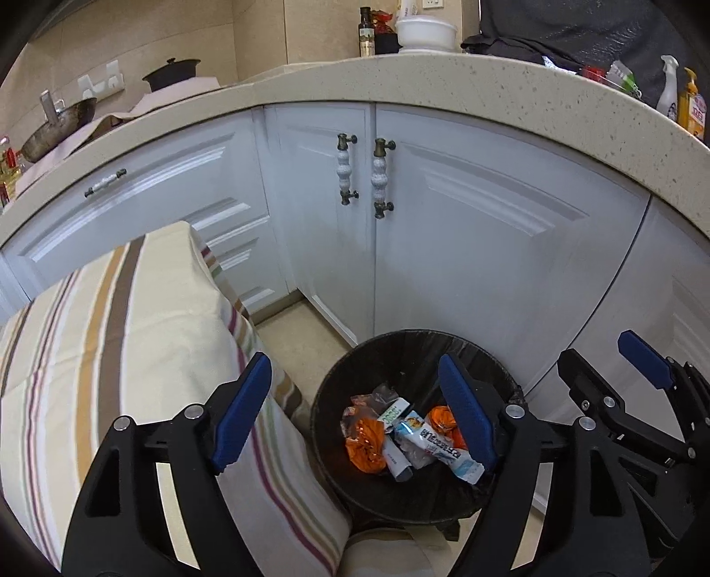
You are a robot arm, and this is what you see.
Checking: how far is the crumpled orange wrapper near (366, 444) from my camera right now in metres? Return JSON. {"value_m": 0.319}
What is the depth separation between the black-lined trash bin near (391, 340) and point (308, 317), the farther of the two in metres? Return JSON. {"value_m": 0.590}
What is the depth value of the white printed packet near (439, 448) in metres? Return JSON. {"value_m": 0.280}
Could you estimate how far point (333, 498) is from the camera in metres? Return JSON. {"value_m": 0.242}
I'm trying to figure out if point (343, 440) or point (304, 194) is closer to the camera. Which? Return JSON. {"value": "point (343, 440)"}
